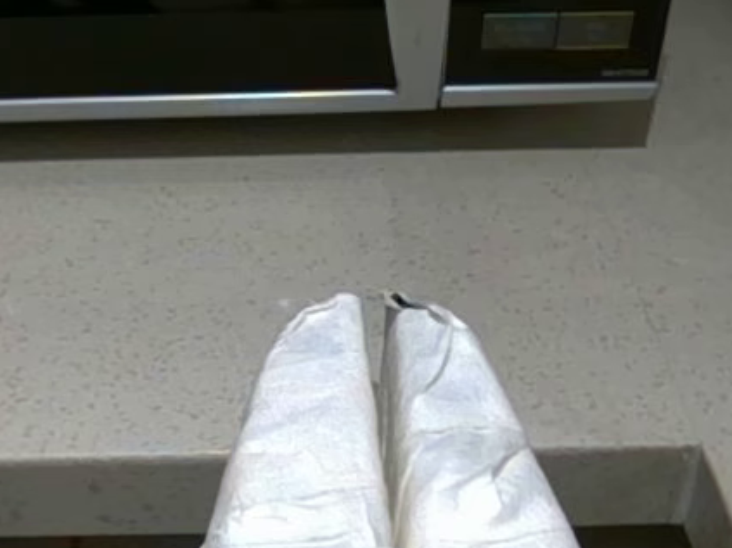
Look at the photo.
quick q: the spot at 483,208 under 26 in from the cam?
Yes

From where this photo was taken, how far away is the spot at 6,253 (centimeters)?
47.5 cm

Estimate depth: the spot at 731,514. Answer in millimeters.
362 mm

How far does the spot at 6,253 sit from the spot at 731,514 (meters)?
0.308 m

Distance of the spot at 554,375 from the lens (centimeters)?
41.6 cm

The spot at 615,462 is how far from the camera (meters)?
0.386 m

